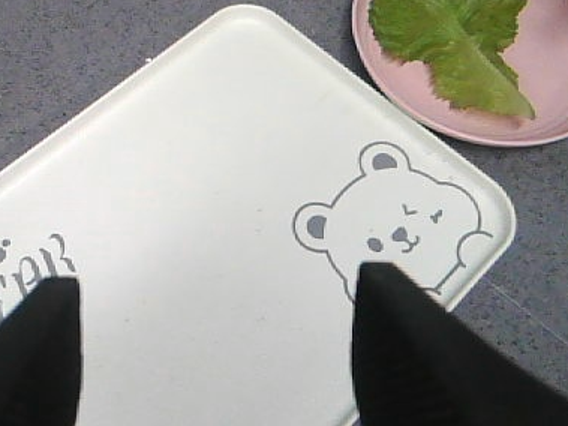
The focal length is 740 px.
Is pixel (50, 336) or pixel (457, 42) the nearer one? Pixel (50, 336)
How far from the camera would you say pixel (51, 110) is? About 514 mm
which is nearer, pixel (0, 338) or pixel (213, 272) Pixel (0, 338)
Estimate how far from the lens pixel (343, 165) is. About 517 mm
In three-dimensional space, how far apart are pixel (213, 272) and pixel (457, 42)? About 247 mm
